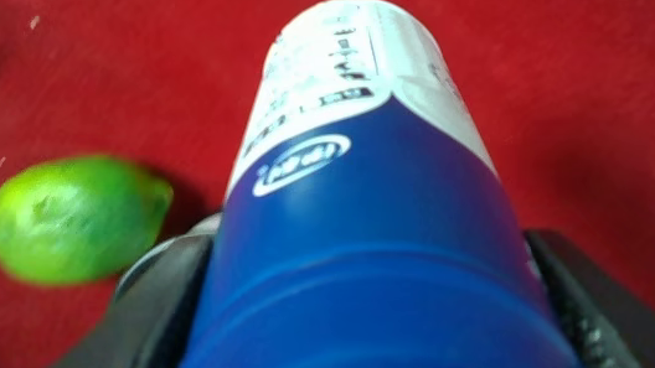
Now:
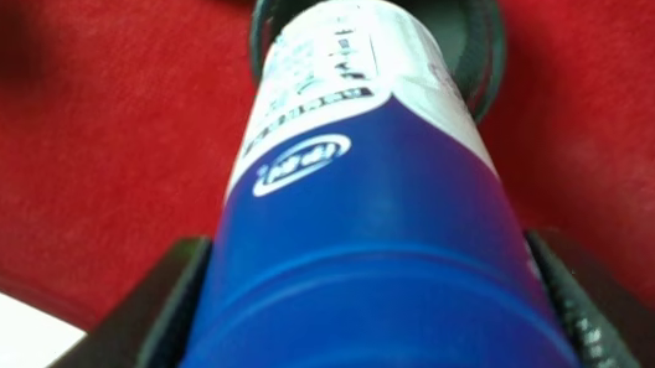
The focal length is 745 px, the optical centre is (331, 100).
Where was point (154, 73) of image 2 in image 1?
[60, 349]
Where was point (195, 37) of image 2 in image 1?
[91, 311]
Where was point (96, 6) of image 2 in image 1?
[0, 300]
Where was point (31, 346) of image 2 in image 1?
out of view
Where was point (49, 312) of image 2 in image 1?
out of view
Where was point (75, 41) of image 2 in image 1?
out of view
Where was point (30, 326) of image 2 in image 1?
out of view
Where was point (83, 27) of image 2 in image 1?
out of view
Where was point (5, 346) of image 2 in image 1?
out of view
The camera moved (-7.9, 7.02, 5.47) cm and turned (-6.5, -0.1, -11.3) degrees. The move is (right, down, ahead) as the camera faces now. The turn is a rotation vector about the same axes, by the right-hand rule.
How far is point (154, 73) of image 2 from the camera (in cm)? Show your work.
In image 1: (60, 349)
Lens distortion: small
Without the rotation = (60, 349) rotated by (6.5, 0.1, 11.3) degrees = (34, 203)
Shift in y = 203 - 73 = 130 px
Pixels from centre = 203 - 100 = 103 px
Depth = (focal length * move down - pixels from centre * move ahead) / shift = (745 * 7.02 - 103 * 5.47) / 130 = (5229.9 - 563.41) / 130 = 4666.49 / 130 = 35.9 cm
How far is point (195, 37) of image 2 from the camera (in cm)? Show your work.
In image 1: (91, 311)
Lens distortion: small
Without the rotation = (91, 311) rotated by (6.5, 0.1, 11.3) degrees = (70, 173)
Shift in y = 173 - 37 = 136 px
Pixels from centre = 173 - 100 = 73 px
Depth = (focal length * move down - pixels from centre * move ahead) / shift = (745 * 7.02 - 73 * 5.47) / 136 = (5229.9 - 399.31) / 136 = 4830.59 / 136 = 35.5 cm
